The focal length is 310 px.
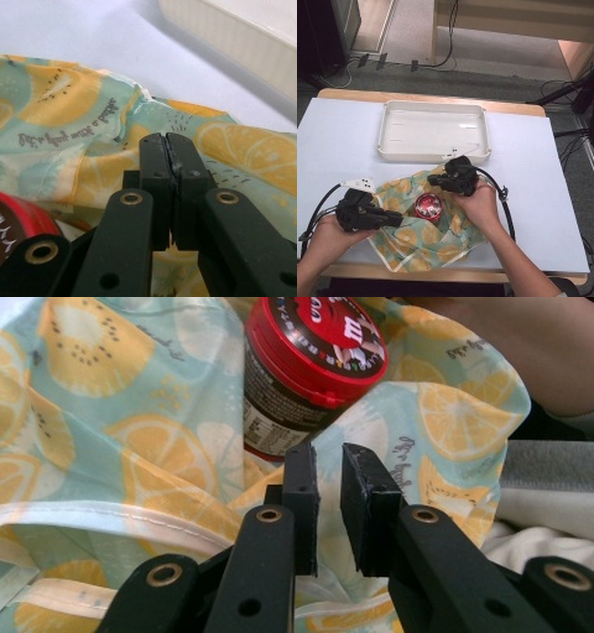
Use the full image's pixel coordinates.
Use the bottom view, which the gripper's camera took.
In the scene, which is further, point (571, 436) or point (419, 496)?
point (571, 436)

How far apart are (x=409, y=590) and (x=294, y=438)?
0.100m

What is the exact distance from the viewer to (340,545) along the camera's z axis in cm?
10.6

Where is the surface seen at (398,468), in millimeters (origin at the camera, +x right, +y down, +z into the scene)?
(44, 1, 131)

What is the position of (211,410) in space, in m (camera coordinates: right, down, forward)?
(-0.035, -0.023, 0.126)

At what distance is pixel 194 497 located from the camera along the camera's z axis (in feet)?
0.304

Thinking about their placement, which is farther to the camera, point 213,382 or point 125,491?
point 213,382

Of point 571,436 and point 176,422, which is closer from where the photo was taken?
point 176,422

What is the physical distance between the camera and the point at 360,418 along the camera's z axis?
118mm

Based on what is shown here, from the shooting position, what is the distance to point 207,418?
0.413 feet

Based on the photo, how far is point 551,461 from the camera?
288 mm

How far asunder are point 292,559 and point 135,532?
50 mm

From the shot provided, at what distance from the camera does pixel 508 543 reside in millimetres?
275

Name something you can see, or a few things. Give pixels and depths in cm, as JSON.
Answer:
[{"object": "jar", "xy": [308, 374], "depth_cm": 12.0}]

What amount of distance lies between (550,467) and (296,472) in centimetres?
31.5

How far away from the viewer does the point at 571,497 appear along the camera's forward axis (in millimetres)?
278

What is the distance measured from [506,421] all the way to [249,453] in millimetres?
137

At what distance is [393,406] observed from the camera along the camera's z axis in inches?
4.92
